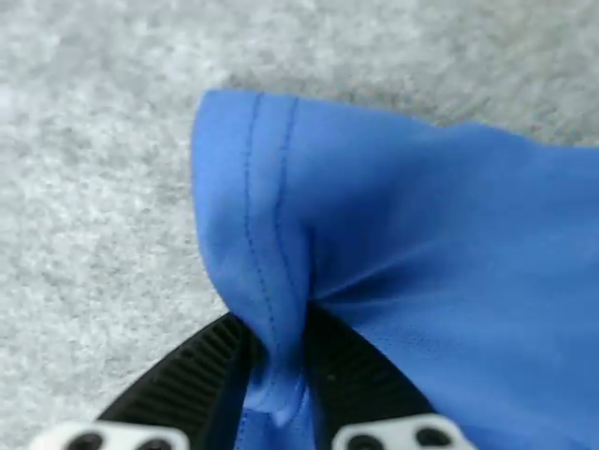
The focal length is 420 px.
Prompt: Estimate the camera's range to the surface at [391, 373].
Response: about 9.2 cm

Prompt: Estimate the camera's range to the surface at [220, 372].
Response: about 9.3 cm

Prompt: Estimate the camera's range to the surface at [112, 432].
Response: about 7.2 cm

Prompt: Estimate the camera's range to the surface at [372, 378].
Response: about 9.0 cm

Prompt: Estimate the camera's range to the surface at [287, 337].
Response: about 12.0 cm

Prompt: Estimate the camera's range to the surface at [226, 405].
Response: about 8.9 cm

